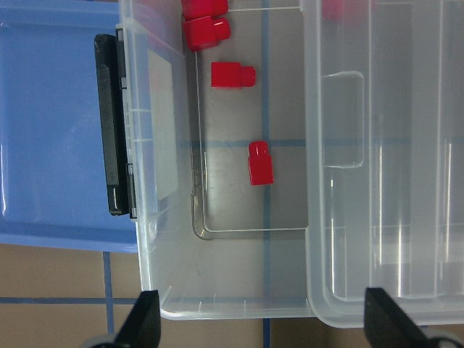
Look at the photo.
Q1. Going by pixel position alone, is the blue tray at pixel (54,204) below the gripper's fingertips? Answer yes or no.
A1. No.

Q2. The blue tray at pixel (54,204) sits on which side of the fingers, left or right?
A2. Left, that's it.

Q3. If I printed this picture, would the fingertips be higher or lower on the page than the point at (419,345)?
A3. The fingertips are higher in the picture.

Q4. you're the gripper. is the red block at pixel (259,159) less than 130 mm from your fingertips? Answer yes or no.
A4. no

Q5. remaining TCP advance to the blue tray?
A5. Roughly 329 mm ahead of the tips.

